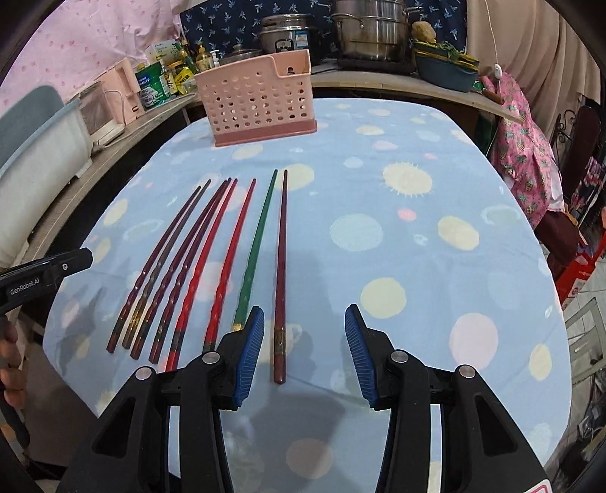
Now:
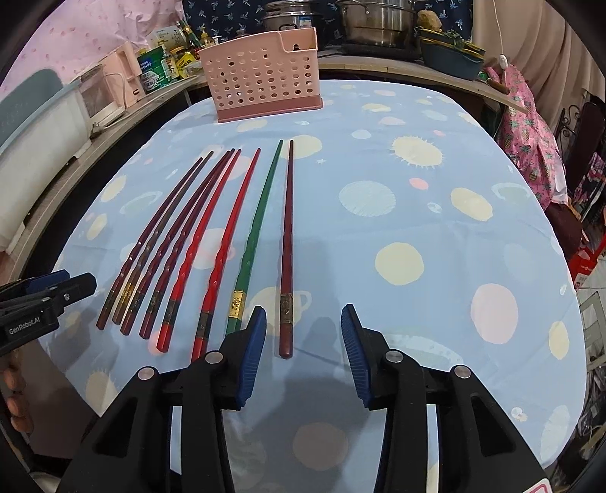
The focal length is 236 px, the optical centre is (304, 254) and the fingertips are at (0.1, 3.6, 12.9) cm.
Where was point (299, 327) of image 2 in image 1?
[291, 357]
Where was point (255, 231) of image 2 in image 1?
[251, 266]
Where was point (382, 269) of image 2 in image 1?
[367, 303]
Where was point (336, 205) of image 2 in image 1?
[327, 240]
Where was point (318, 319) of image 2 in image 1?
[308, 349]
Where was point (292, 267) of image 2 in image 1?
[285, 302]
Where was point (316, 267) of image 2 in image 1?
[306, 302]
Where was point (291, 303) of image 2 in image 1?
[283, 336]
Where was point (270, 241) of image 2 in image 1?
[265, 276]
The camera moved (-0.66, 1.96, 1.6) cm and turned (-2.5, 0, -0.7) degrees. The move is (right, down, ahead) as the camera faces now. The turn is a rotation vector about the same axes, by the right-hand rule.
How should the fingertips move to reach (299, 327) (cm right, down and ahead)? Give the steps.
Same point in image 1: (291, 357)
Lens distortion: too large to triangulate
Depth ≈ 13.9 cm
Right of the camera = (x - centre x) × depth / focal length = (299 - 304) × 13.9 / 236 = -0.3 cm
Down from the camera = (y - centre y) × depth / focal length = (327 - 254) × 13.9 / 236 = 4.3 cm
Offset = (right, down, depth) - fingertips = (-0.3, 4.3, 13.9) - (0.1, 3.6, 12.9) = (-0.4, 0.7, 1.0) cm
Is that point where the fingertips would close? maybe
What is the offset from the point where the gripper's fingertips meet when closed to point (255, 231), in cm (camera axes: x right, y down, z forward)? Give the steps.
Same point in image 1: (251, 266)
Lens distortion: small
With the camera's turn undone = (251, 266) rotated by (2.5, 0, 0.7) degrees = (251, 255)
Disparity in y = 255 - 231 = 24 px
Pixels from centre = 255 - 254 = 1 px
Depth = (focal length × move down - pixels from centre × move ahead) / disparity = (236 × 1.96 - 1 × 1.6) / 24 = (462.56 - 1.6) / 24 = 460.96 / 24 = 19.2 cm
Right of the camera = (x - centre x) × depth / focal length = (255 - 304) × 19.2 / 236 = -4.0 cm
Down from the camera = (y - centre y) × depth / focal length = (231 - 254) × 19.2 / 236 = -1.9 cm
Offset = (right, down, depth) - fingertips = (-4.0, -1.9, 19.2) - (0.1, 3.6, 12.9) = (-4.1, -5.5, 6.3) cm
Is that point where the fingertips would close? no
